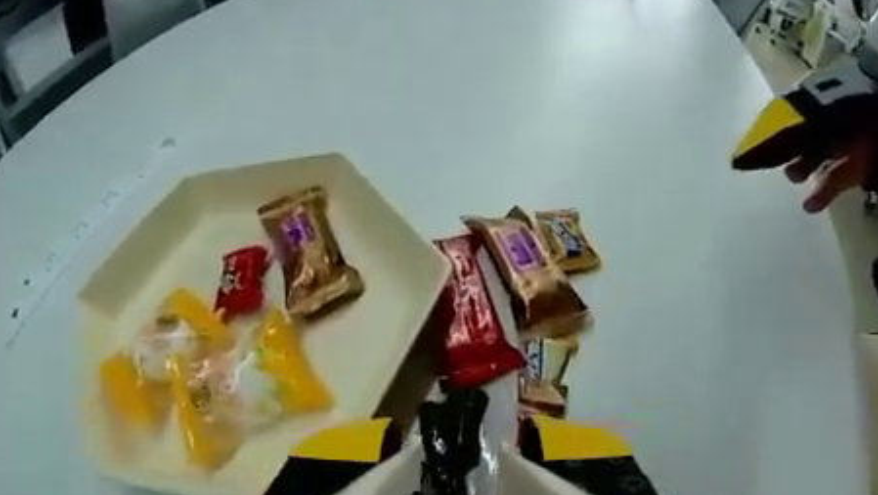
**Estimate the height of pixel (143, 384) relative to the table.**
About 0.9in.

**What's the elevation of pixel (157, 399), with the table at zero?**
About 0.8in.

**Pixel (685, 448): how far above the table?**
About 0.0in.

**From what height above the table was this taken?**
About 6.7in.

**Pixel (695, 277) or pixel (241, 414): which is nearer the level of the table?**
Pixel (695, 277).

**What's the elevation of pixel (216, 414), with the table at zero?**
About 1.0in.

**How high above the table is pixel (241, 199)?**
About 0.6in.

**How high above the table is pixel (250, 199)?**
About 0.6in.

